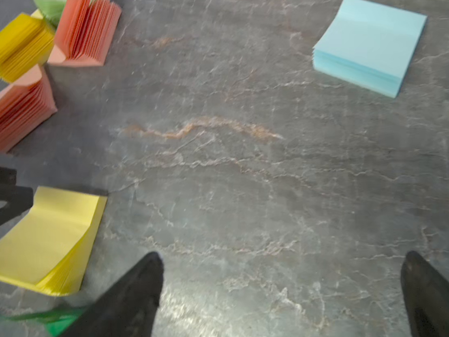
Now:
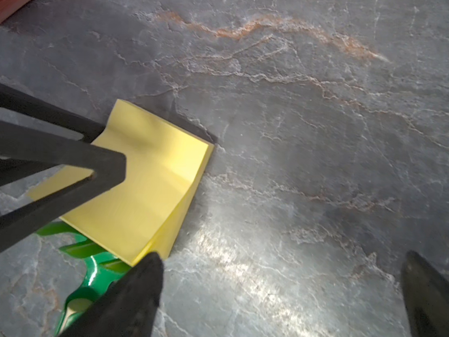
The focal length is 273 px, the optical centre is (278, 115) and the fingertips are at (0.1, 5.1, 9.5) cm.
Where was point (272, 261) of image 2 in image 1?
[211, 310]
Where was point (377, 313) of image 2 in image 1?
out of view
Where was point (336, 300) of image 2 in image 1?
[260, 334]
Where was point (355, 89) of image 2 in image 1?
[262, 161]
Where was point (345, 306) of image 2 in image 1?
out of view
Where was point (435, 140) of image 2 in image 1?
[319, 191]
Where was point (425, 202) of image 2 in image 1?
[317, 240]
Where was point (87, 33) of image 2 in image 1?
[72, 149]
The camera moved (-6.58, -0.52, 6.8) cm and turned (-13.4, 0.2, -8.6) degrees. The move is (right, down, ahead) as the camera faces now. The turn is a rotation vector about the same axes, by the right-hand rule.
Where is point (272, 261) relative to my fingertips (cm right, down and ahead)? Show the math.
Same point in image 1: (211, 310)
Lens distortion: small
Without the rotation = (211, 310) rotated by (13.4, -0.2, 8.6) degrees = (197, 216)
Parallax in x = 197 - 272 = -75 px
Pixels from centre = 197 - 278 = -81 px
Depth = (focal length × move right - pixels from centre × move ahead) / parallax = (273 × (-6.58) - (-81) × 6.8) / (-75) = (-1796.34 - (-550.8)) / (-75) = -1245.54 / (-75) = 16.6 cm
Right of the camera ≈ -0.4 cm
Down from the camera ≈ 8.3 cm
Offset = (right, down, depth) - fingertips = (-0.4, 8.3, 16.6) - (0.1, 5.1, 9.5) = (-0.5, 3.2, 7.1) cm
Between the fingers? no
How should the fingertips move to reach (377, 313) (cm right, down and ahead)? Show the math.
Same point in image 1: out of view, so can't triangulate
Depth ≈ 15.4 cm
Right of the camera ≈ 5.6 cm
Down from the camera ≈ 10.5 cm
Offset = (right, down, depth) - fingertips = (5.6, 10.5, 15.4) - (0.1, 5.1, 9.5) = (5.5, 5.4, 5.9) cm
Between the fingers? no
